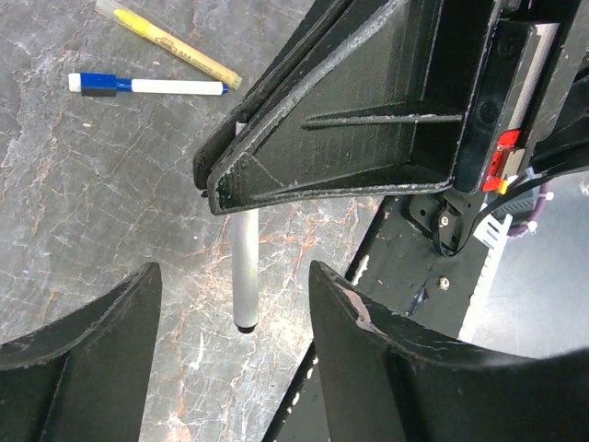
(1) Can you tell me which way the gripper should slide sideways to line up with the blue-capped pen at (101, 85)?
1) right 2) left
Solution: 2
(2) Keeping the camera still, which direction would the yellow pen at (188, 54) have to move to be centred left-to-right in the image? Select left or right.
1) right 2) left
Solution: 1
